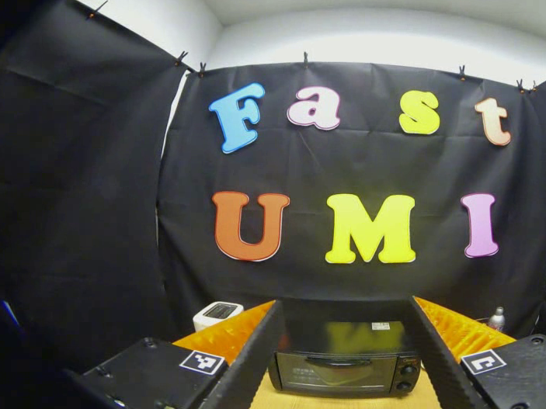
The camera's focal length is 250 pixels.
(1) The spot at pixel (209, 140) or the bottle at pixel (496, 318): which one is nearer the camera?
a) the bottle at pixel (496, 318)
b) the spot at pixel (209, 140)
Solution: a)
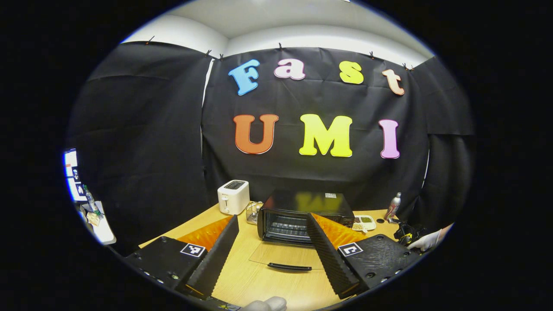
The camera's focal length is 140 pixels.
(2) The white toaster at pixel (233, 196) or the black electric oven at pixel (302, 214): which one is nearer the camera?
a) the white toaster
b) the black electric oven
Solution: b)
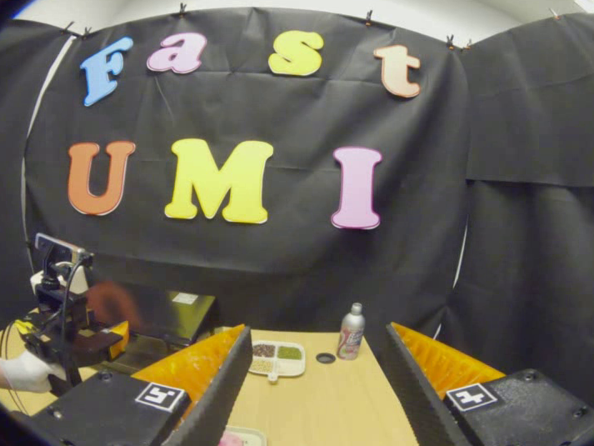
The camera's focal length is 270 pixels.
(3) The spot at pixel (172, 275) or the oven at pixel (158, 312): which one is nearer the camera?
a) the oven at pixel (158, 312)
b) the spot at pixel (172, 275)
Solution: a)
